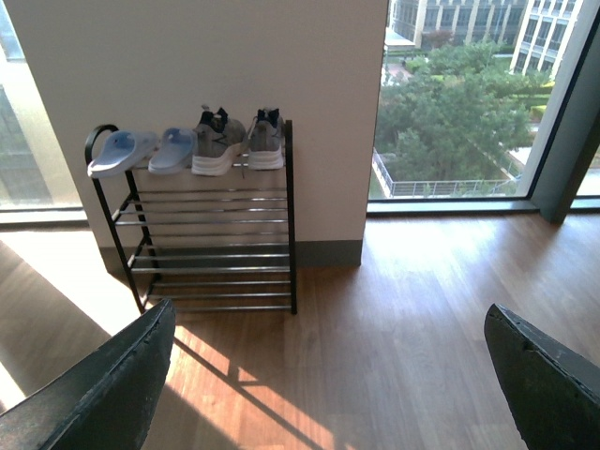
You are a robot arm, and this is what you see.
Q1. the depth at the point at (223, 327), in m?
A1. 1.088 meters

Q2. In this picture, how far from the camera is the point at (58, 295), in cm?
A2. 121.8 centimeters

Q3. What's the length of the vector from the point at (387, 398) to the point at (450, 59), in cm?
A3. 117.5 centimeters

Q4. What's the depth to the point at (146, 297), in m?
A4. 1.170 meters

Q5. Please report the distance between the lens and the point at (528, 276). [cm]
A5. 128.7 centimeters

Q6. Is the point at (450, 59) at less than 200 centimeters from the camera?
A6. yes

